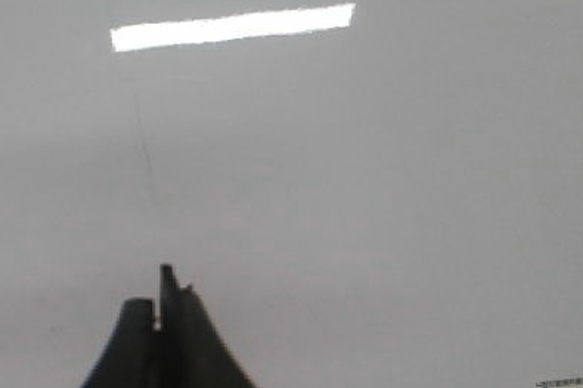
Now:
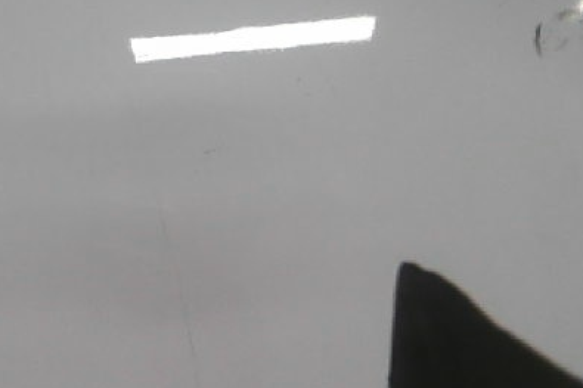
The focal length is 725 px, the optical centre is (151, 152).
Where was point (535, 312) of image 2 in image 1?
[541, 107]
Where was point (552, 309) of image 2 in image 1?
[562, 102]
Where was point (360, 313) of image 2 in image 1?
[340, 115]
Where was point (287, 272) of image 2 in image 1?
[253, 68]
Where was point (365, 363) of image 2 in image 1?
[346, 176]
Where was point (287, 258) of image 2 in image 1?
[253, 52]
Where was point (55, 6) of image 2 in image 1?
out of view
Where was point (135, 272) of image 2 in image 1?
[75, 74]
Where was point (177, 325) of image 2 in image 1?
[127, 137]
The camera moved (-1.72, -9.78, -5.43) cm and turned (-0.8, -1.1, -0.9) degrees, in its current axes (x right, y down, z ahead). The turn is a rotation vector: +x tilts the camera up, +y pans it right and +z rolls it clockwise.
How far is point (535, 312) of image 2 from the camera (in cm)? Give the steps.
Match in image 1: (541, 107)
Lens distortion: small
With the camera's turn undone = (541, 107) rotated by (0.8, 1.1, 0.9) degrees = (560, 103)
Parallax in y = 103 − 312 = -209 px
Pixels from centre = 103 − 152 = -49 px
Depth = (focal length × move down − pixels from centre × move ahead) ÷ parallax = (725 × (-9.78) − (-49) × (-5.43)) ÷ (-209) = (-7090.5 − 266.07) ÷ (-209) = -7356.57 ÷ (-209) = 35.2 cm
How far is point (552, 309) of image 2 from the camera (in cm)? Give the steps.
Match in image 1: (562, 102)
Lens distortion: small
With the camera's turn undone = (562, 102) rotated by (0.8, 1.1, 0.9) degrees = (582, 98)
Parallax in y = 98 − 309 = -211 px
Pixels from centre = 98 − 152 = -54 px
Depth = (focal length × move down − pixels from centre × move ahead) ÷ parallax = (725 × (-9.78) − (-54) × (-5.43)) ÷ (-211) = (-7090.5 − 293.22) ÷ (-211) = -7383.72 ÷ (-211) = 35.0 cm
